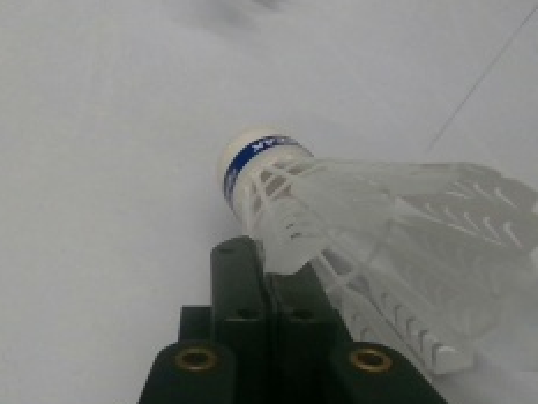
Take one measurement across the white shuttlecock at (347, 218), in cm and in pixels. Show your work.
Real span ≈ 7.7 cm
Endpoints: (222, 162), (506, 291)
Span in the image = √((506 − 222)² + (291 − 162)²) = 312 px
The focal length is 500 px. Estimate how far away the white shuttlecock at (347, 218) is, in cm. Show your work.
Distance = focal length × real span ÷ span in the image = 500 × 7.7 ÷ 312 = 12.3 cm
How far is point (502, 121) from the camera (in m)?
0.15
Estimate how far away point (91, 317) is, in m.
0.15
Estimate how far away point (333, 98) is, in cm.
16.7
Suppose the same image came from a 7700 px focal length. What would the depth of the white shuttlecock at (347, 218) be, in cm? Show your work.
Distance = focal length × real span ÷ span in the image = 7700 × 7.7 ÷ 312 = 190.0 cm
